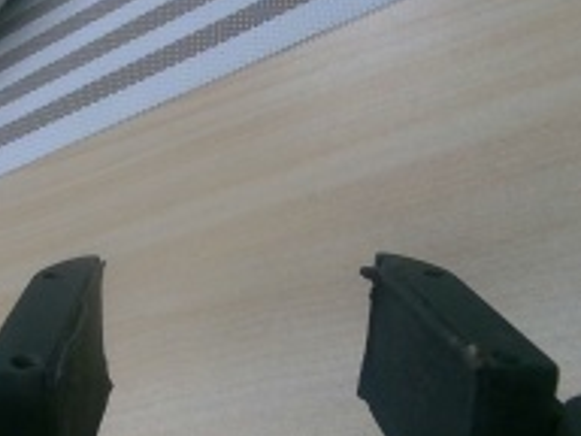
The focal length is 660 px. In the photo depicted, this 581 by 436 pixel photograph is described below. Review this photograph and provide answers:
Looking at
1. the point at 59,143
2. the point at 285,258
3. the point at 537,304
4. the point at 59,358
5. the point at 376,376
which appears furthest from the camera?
the point at 59,143

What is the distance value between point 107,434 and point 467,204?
0.104 metres

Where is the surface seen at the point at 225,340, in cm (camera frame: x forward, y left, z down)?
(16.3, 1.6, 3.1)

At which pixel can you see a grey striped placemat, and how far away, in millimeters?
(37, 62), 261 millimeters

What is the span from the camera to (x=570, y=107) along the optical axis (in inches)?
6.28

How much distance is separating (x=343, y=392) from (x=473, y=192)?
2.12 inches

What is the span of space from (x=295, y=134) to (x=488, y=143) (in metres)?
0.051

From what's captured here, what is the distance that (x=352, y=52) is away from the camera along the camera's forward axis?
0.193 metres

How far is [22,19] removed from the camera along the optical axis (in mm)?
286

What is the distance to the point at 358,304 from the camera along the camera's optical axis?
155 mm

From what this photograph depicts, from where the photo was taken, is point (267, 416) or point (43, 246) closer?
point (267, 416)

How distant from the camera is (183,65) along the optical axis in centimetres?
22.1

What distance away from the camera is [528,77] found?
167 mm

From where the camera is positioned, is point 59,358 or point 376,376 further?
point 376,376

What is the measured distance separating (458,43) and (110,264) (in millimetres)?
112

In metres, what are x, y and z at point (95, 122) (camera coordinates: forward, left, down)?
(0.226, 0.069, -0.034)

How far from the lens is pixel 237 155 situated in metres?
0.191

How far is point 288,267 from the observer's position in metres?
0.166
